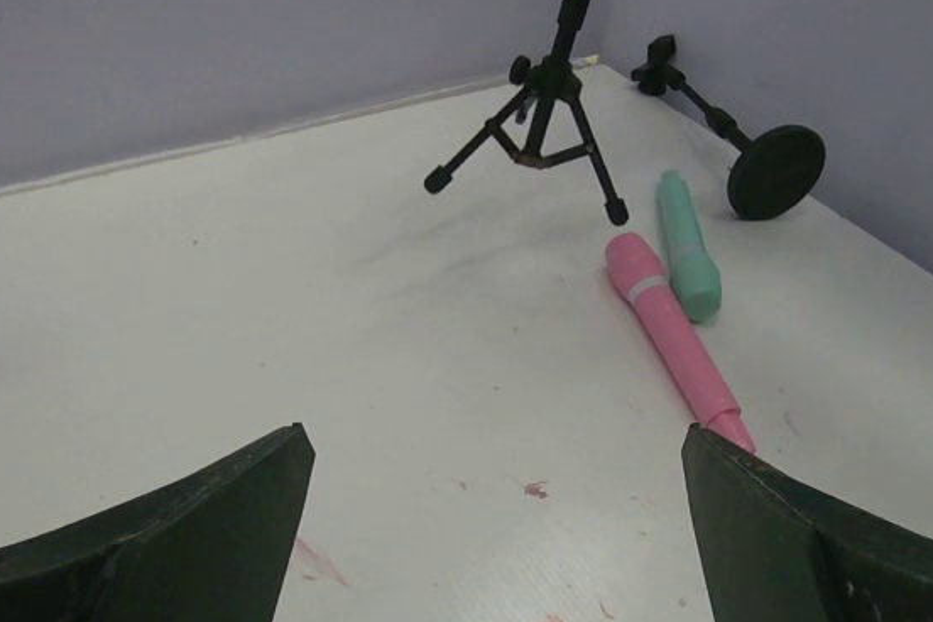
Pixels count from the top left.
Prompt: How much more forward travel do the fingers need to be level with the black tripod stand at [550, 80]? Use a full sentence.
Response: The remaining forward travel before the fingers are even with the black tripod stand at [550, 80] is 38.8 centimetres.

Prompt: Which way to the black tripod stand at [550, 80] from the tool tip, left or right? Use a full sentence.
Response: To bring the tool in line with the black tripod stand at [550, 80], nudge it right.

